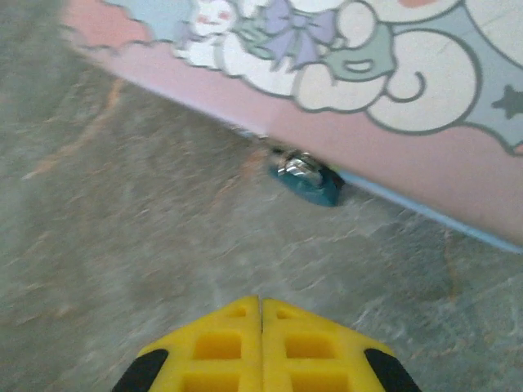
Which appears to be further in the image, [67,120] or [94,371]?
[67,120]

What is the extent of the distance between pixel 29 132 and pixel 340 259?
0.803ft

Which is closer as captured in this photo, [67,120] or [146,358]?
[146,358]

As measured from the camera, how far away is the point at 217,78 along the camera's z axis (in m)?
0.081

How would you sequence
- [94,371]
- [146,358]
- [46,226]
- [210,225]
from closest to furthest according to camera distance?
[146,358] < [210,225] < [94,371] < [46,226]

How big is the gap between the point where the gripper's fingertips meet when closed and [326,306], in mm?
52

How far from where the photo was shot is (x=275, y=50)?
0.075m

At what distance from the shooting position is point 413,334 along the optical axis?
122mm

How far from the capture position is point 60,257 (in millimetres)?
208

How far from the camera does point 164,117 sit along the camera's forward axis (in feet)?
0.608

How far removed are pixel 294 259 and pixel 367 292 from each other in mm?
34

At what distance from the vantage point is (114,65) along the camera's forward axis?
0.316ft

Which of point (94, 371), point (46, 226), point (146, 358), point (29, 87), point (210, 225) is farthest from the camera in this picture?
point (29, 87)

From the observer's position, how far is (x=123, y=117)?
0.199m

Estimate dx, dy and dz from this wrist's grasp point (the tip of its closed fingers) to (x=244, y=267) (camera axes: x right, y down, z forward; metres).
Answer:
(-0.010, 0.001, 0.061)

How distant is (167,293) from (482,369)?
143mm

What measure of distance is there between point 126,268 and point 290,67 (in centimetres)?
15.9

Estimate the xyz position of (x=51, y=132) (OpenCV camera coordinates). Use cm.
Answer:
(-15.3, -4.4, 22.7)

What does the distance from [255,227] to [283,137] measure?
8.7 centimetres

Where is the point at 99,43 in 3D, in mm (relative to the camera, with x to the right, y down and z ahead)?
(-52, -47, 100)

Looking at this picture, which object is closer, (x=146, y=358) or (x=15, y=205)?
(x=146, y=358)

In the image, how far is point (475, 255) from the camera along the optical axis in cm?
11.7

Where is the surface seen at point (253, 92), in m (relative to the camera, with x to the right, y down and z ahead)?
(-0.003, -0.024, 0.077)

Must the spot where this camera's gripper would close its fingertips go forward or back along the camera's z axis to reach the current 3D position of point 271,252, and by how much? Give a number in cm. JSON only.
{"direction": "forward", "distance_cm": 5.6}

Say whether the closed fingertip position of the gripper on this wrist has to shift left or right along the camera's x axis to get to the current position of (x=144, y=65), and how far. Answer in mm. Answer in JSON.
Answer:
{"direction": "left", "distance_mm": 35}

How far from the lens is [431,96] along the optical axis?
61mm

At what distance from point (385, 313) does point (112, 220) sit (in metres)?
0.159
